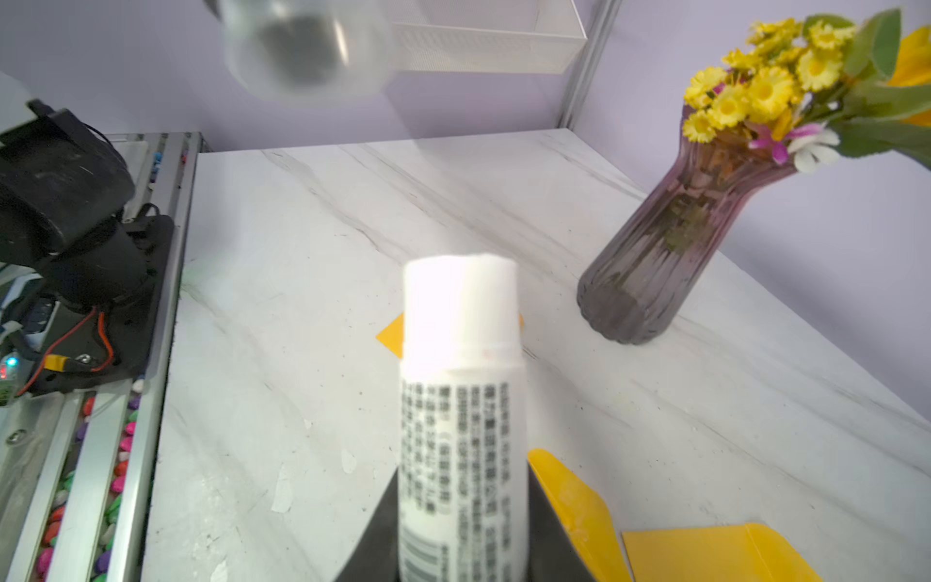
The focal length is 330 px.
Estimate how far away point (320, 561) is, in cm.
21.4
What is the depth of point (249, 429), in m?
0.259
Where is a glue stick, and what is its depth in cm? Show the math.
Location: (461, 403)
Opposite edges: (400, 417), (524, 417)
Size in the image = 524 − 400 = 124 px
Physical size ≈ 2.2 cm
Depth = focal length × physical size ÷ size in the image = 330 × 2.2 ÷ 124 = 5.9 cm
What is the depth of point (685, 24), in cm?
52.7
